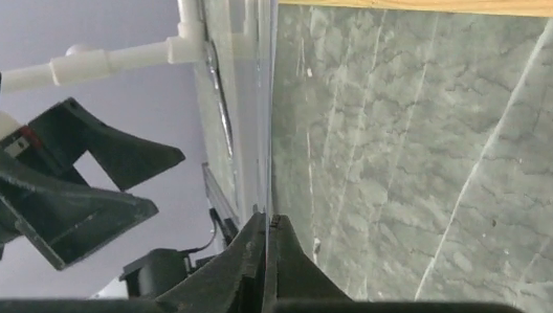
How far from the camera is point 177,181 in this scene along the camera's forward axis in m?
0.859

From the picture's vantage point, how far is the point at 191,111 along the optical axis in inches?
32.10

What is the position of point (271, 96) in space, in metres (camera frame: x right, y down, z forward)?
(-0.003, -0.047, 0.360)

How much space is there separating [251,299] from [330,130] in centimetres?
19.4

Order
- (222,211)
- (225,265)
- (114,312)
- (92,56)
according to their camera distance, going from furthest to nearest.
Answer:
(222,211) > (92,56) > (225,265) > (114,312)

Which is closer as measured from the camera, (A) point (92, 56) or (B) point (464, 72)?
(B) point (464, 72)

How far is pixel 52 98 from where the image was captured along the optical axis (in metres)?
0.735

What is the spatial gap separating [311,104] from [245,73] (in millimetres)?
179

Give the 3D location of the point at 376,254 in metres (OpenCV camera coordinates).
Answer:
(0.054, 0.053, 0.241)

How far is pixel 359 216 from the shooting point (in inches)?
9.89

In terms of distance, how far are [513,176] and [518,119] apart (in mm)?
18

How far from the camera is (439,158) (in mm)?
174

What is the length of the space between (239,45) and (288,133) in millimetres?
147

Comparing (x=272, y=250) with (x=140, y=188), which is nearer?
(x=272, y=250)

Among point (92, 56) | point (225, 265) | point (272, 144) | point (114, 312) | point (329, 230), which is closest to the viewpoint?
point (114, 312)

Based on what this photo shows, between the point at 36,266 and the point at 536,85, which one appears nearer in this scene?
the point at 536,85

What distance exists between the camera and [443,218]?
0.178 metres

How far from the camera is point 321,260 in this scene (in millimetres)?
329

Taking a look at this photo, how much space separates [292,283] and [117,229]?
0.937 ft

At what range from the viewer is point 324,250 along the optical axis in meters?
0.319

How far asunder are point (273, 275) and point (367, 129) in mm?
145

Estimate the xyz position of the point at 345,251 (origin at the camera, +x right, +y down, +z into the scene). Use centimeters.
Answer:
(4.3, 5.9, 28.1)

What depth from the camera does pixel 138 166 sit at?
1.420 ft
